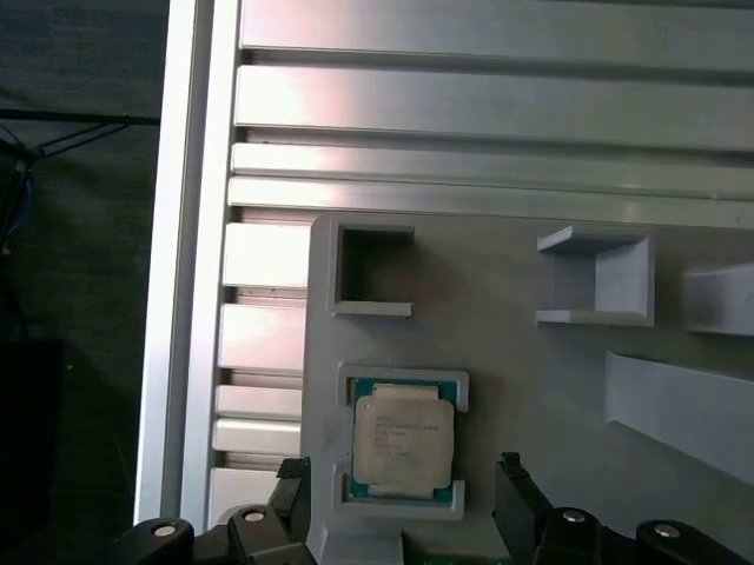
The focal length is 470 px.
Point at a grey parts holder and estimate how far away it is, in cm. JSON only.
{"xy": [603, 276], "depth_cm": 21.1}
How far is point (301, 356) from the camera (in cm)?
22.6
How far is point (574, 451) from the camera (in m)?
0.215
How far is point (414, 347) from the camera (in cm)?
21.8
